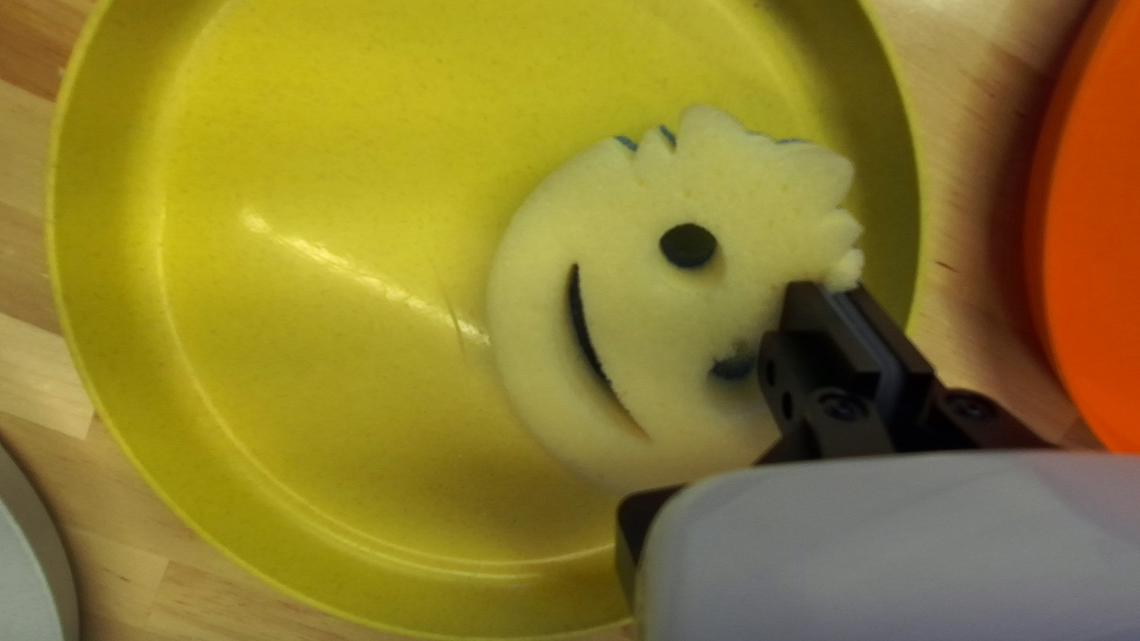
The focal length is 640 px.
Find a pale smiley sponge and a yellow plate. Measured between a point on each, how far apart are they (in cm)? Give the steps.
Pale smiley sponge: pixel (642, 308), depth ~ 16.7 cm
Yellow plate: pixel (309, 355), depth ~ 20.7 cm
Gap across the image ~ 10.5 cm
Depth gap = 20.7 - 16.7 = 4.0 cm
Distance = sqrt(gap across the image**2 + depth gap**2) = sqrt(10.5**2 + 4.0**2) = 11.2 cm
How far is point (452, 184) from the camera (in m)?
0.194
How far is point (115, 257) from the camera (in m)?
0.184
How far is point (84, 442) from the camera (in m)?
0.217
